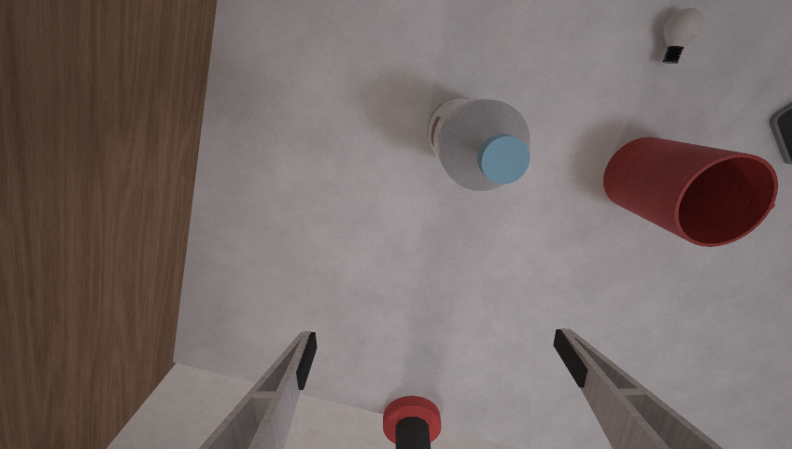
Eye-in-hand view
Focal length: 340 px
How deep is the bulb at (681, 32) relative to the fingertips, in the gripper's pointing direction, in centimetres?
The forward offset of the bulb at (681, 32) from the gripper's fingertips along the gripper's axis is 28.1 centimetres.
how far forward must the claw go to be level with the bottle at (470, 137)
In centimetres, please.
Projected onto the approach axis, the distance from the fingertips to the bottle at (470, 137) comes to 15.7 centimetres.
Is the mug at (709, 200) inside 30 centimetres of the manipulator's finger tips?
no
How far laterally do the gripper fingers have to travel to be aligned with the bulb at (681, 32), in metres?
The left-right offset of the bulb at (681, 32) with respect to the end effector is 0.255 metres right.
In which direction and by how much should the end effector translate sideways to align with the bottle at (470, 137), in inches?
I need to move sideways to line up with the bottle at (470, 137), and the move is 1.5 inches right.
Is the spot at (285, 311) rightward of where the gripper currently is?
no
